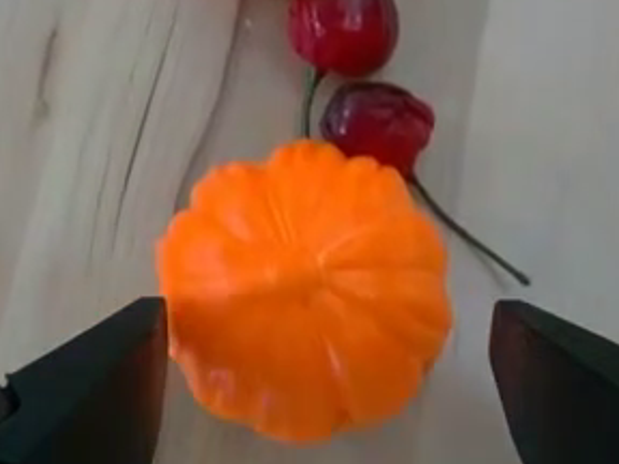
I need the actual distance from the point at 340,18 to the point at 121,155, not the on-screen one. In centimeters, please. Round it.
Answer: The point at 340,18 and the point at 121,155 sit about 5 centimeters from each other.
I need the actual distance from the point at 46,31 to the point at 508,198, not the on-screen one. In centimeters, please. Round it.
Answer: The point at 46,31 and the point at 508,198 sit about 11 centimeters from each other.
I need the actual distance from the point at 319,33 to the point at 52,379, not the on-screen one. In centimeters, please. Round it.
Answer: The point at 319,33 and the point at 52,379 sit about 9 centimeters from each other.
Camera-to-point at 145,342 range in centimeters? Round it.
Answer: Seen from the camera, the point at 145,342 lies at a depth of 9 centimeters.
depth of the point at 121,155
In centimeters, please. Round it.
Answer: In this image, the depth of the point at 121,155 is roughly 15 centimeters.
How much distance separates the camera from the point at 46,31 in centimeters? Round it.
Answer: The distance from the camera to the point at 46,31 comes out to 15 centimeters.
